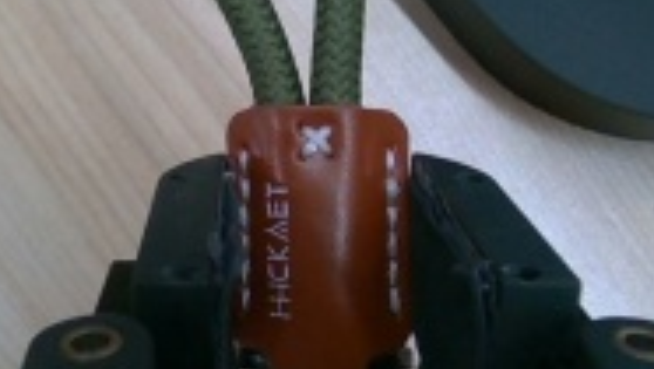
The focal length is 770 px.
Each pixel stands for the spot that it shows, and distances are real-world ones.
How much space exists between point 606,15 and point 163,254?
196 mm

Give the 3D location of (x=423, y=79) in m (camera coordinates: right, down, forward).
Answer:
(0.029, -0.032, 0.236)

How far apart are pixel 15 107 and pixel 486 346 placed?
198 mm

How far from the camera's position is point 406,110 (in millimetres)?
234

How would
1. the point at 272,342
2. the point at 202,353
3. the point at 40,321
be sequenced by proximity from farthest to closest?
the point at 40,321, the point at 272,342, the point at 202,353

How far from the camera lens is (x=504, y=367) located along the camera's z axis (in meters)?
0.078

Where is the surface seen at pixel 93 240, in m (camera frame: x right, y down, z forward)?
(-0.072, 0.017, 0.229)

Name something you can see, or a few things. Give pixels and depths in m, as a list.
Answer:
- brown leather tag (321, 265): 0.096 m

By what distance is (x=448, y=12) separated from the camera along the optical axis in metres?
0.229

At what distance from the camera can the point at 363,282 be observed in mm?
97

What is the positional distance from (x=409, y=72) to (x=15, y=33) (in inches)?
4.94

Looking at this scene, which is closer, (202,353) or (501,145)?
(202,353)

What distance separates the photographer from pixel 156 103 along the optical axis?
0.234 metres

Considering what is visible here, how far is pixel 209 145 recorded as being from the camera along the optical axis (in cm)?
23.2

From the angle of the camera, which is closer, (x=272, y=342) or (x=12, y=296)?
(x=272, y=342)

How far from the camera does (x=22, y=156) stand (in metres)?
0.232

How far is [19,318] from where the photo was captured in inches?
8.90

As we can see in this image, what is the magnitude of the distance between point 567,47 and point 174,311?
0.191 m
